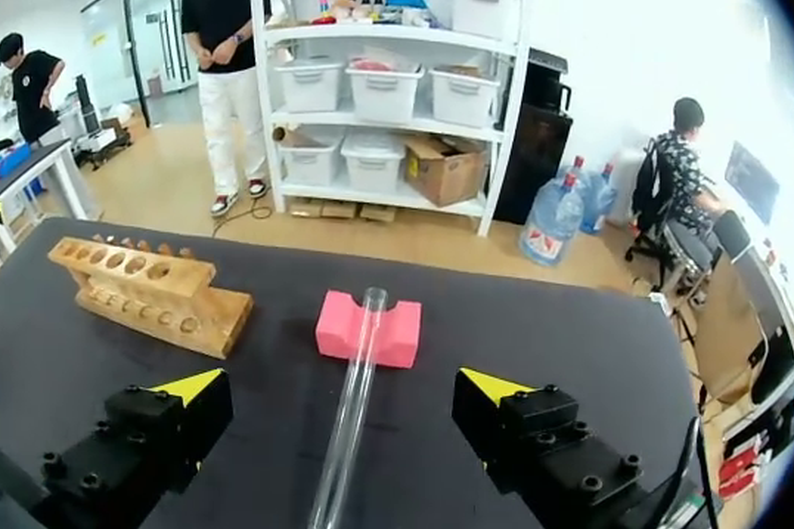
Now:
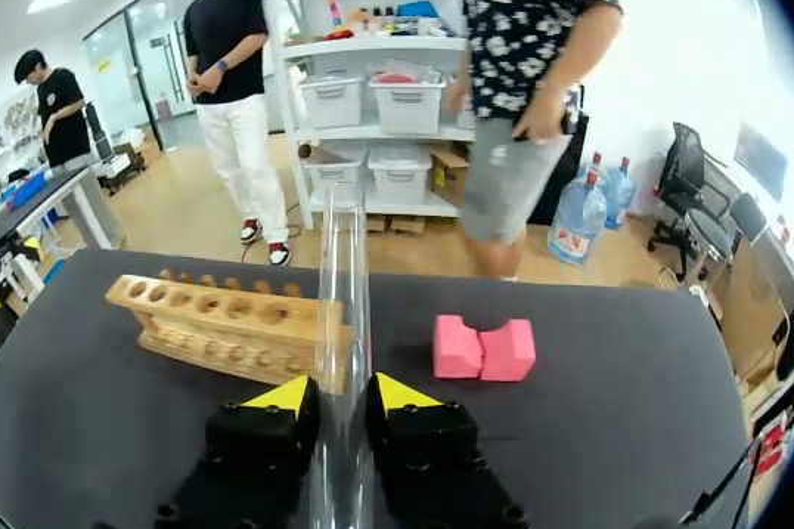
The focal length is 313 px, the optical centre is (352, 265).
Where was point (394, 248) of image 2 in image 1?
[361, 236]
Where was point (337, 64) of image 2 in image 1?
[320, 49]
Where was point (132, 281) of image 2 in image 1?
[69, 242]
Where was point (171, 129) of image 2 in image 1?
[160, 106]
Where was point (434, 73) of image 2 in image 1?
[412, 63]
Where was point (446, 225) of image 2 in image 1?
[417, 217]
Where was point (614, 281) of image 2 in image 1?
[580, 284]
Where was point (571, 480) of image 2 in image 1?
[457, 491]
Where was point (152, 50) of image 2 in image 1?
[148, 26]
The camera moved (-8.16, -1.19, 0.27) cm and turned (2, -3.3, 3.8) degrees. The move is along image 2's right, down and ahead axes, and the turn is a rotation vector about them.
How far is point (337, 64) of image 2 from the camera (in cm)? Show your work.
In image 1: (320, 49)
Lens distortion: too large to triangulate
Estimated depth ≈ 150.7 cm
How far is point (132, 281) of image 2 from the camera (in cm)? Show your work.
In image 1: (69, 242)
Lens distortion: too large to triangulate
Estimated depth ≈ 25.7 cm
